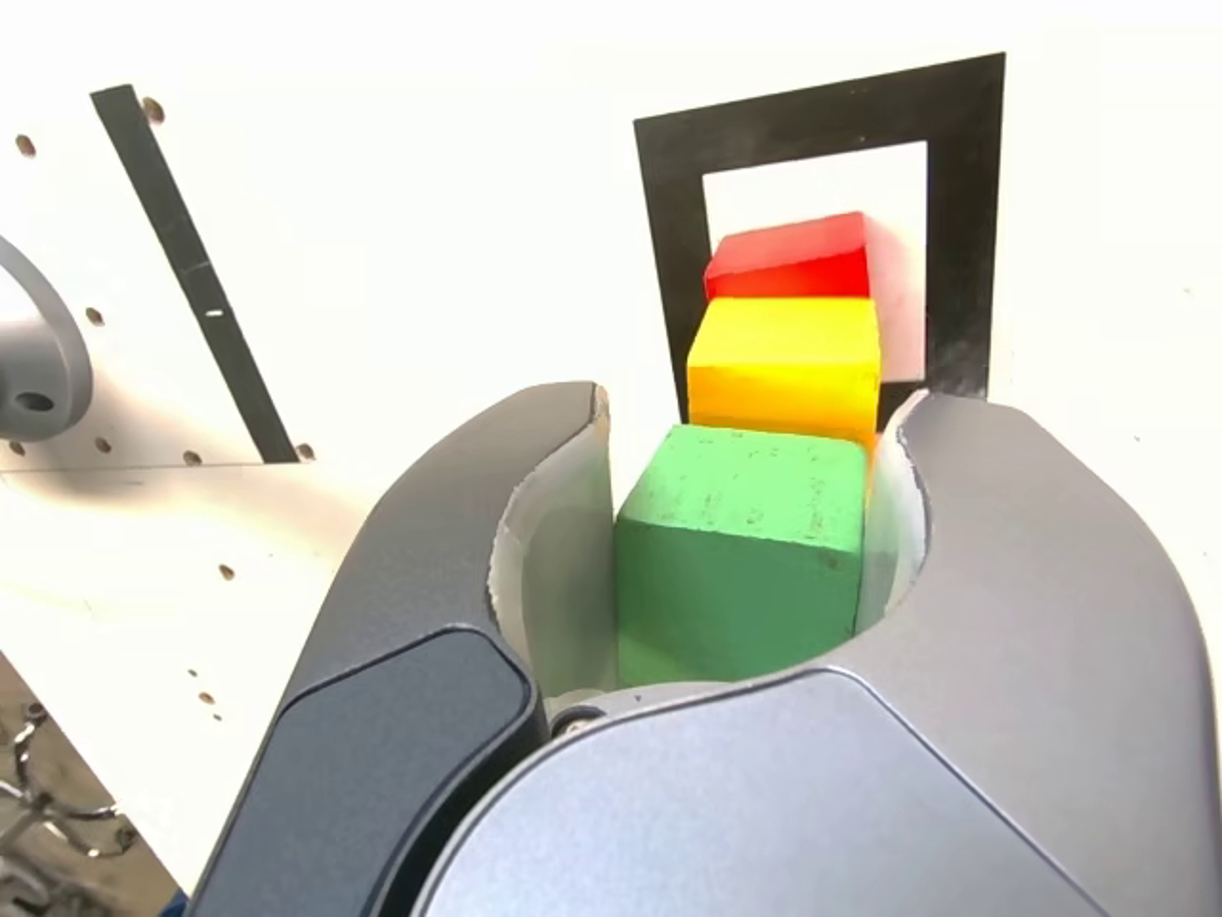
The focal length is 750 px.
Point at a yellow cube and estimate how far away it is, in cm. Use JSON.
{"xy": [774, 363], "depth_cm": 15.9}
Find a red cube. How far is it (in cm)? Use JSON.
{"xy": [816, 256], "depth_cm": 18.6}
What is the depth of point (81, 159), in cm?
27.5
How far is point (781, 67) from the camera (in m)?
0.201
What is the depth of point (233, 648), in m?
0.410
